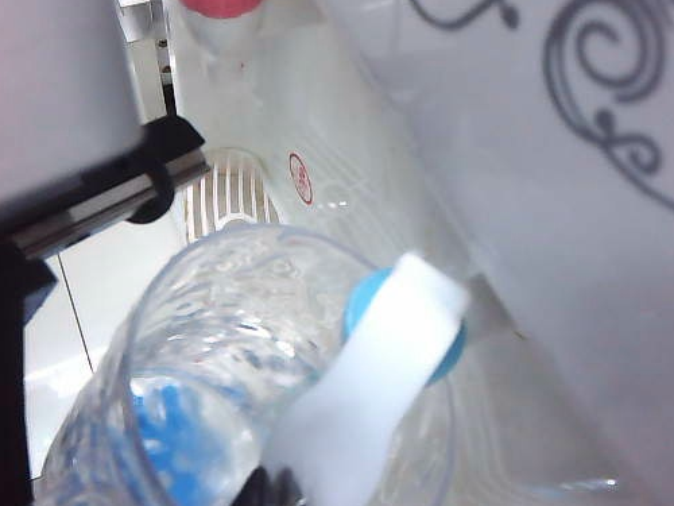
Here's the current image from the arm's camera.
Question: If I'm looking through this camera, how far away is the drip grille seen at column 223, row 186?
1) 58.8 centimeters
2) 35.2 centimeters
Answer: 2) 35.2 centimeters

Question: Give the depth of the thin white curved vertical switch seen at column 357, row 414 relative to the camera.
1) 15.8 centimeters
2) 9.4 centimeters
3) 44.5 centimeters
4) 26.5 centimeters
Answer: 2) 9.4 centimeters

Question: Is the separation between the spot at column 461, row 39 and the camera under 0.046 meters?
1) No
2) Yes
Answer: 1) No

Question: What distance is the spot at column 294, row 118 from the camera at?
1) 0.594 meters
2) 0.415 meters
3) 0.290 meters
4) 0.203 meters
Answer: 3) 0.290 meters

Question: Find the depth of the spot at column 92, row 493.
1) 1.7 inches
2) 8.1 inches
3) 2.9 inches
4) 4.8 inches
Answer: 4) 4.8 inches

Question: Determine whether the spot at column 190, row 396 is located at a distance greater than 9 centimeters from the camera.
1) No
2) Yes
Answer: 2) Yes

